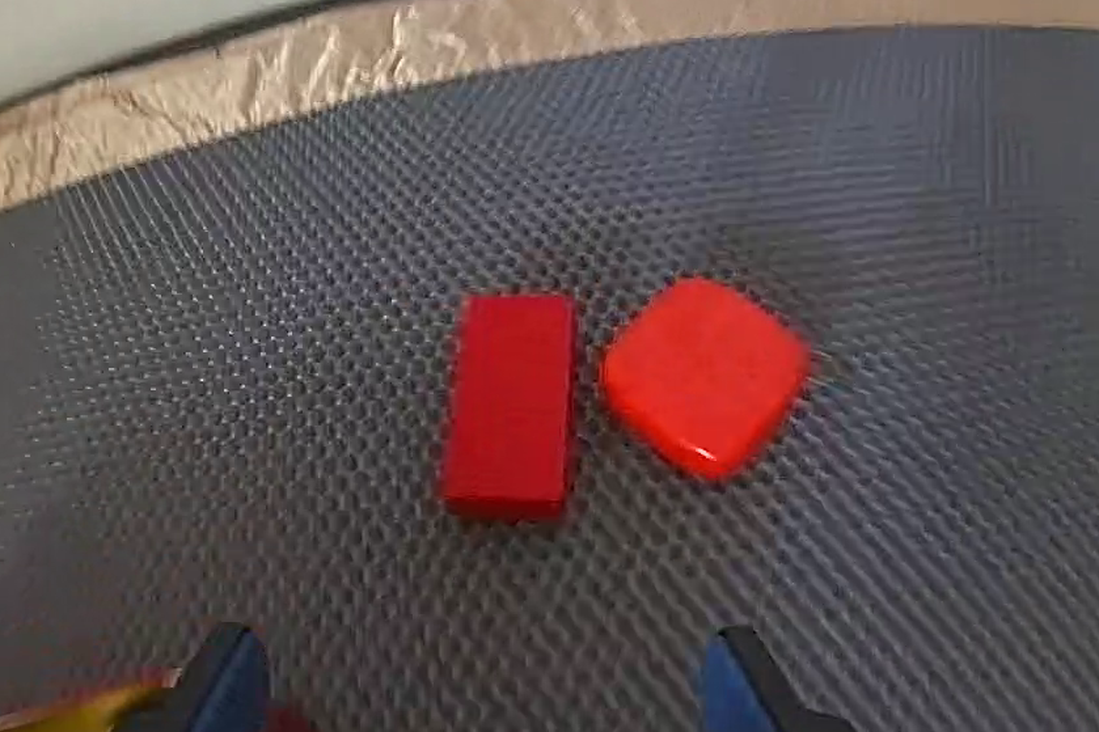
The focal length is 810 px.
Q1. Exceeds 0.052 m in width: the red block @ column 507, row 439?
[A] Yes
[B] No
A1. B

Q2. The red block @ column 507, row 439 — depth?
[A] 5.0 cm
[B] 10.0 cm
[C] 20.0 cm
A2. C

